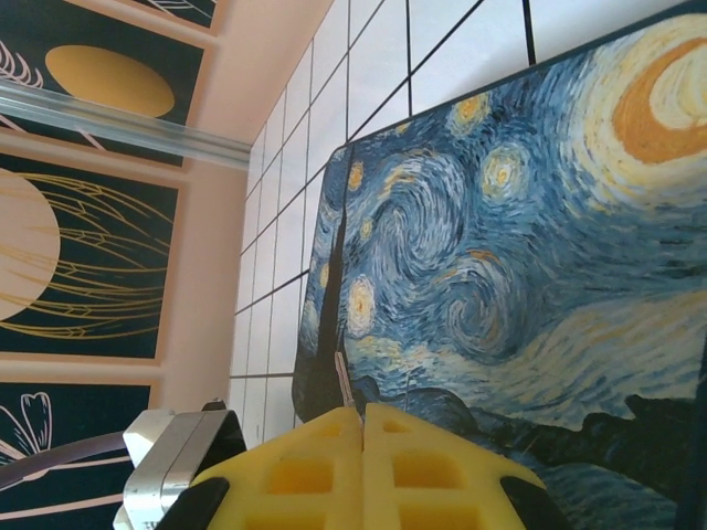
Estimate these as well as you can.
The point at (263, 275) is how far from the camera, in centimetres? 58.8 cm
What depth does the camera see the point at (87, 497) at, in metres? 0.634 m
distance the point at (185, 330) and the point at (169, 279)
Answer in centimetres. 9.2 cm
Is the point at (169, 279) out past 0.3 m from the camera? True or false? True
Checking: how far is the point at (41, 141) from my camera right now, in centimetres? 71.1 cm
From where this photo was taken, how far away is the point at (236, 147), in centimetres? 83.7 cm
